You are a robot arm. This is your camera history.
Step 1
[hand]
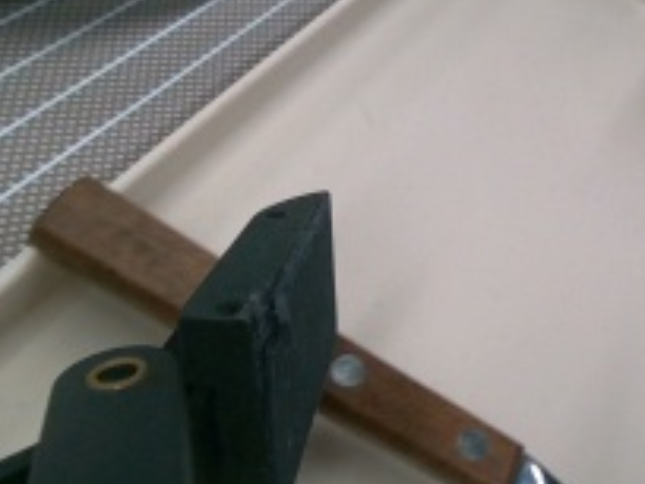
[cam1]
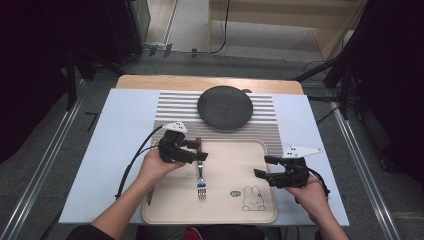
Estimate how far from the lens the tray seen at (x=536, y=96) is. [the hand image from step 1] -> 8.5 inches.
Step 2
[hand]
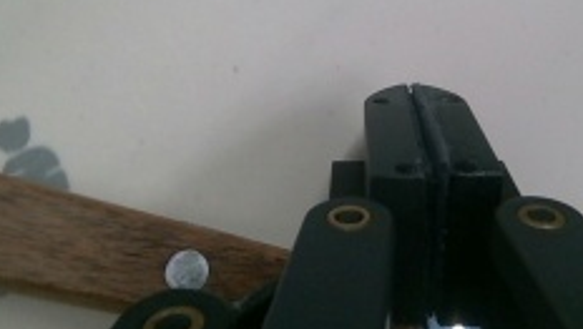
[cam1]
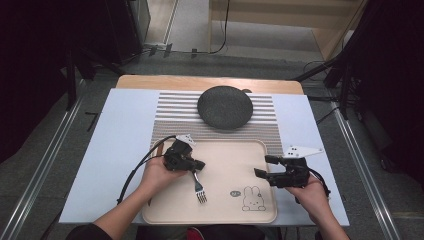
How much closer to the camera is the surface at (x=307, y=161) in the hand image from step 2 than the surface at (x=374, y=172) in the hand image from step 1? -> 3.0 inches.
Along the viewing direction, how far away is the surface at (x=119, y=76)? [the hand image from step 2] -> 4.1 inches.
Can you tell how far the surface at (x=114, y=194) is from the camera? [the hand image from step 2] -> 3.9 inches.
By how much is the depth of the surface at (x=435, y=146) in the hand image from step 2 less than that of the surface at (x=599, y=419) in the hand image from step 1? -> 3.1 inches.
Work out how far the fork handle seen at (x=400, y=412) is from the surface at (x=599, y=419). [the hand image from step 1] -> 2.5 inches.
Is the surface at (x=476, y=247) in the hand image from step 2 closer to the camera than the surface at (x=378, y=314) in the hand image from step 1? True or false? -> True.
